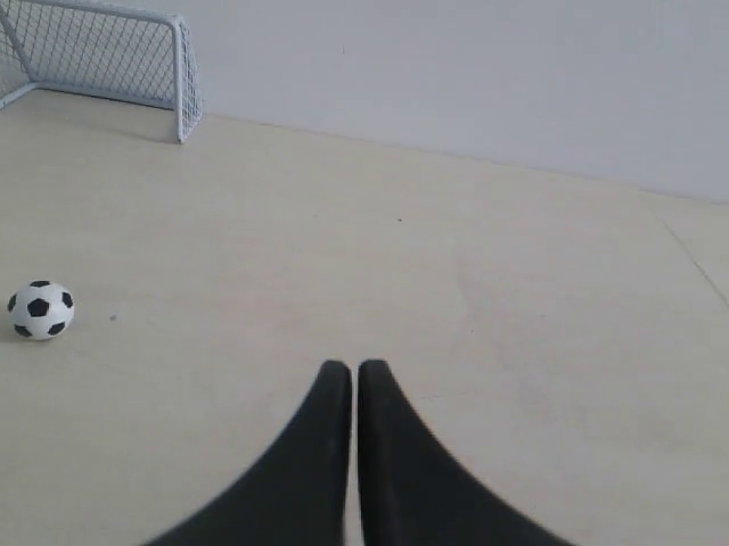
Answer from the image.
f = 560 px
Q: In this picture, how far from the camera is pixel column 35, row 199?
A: ~18.4 inches
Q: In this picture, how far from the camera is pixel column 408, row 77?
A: ~24.4 inches
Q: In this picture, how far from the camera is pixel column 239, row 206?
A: ~20.1 inches
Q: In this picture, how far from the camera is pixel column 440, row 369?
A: ~15.1 inches
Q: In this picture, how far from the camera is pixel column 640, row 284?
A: ~20.2 inches
